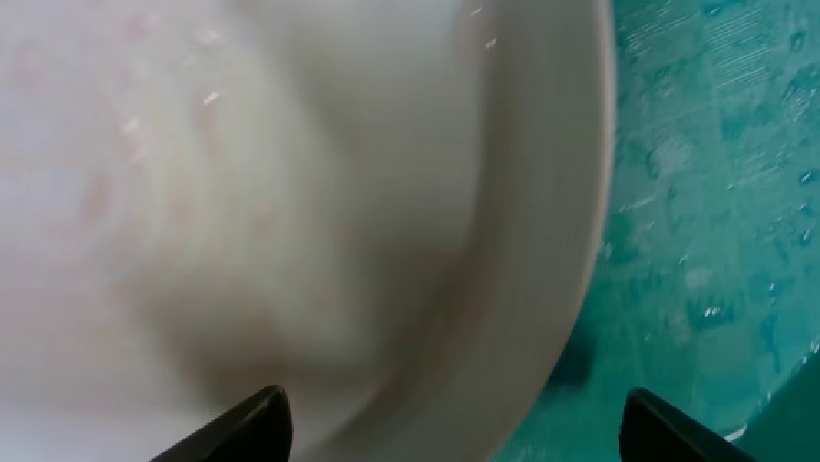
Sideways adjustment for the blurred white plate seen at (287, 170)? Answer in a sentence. Relative to the jaws, the side-to-side position of the blurred white plate seen at (287, 170) is 3.1 cm left.
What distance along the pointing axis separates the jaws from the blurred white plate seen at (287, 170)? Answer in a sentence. Looking down the gripper's axis, the fingertips are behind the blurred white plate seen at (287, 170) by 1.1 cm.
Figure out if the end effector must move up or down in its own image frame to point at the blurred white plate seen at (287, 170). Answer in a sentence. To point straight at the blurred white plate seen at (287, 170), the robot's hand shifts in its camera picture up.
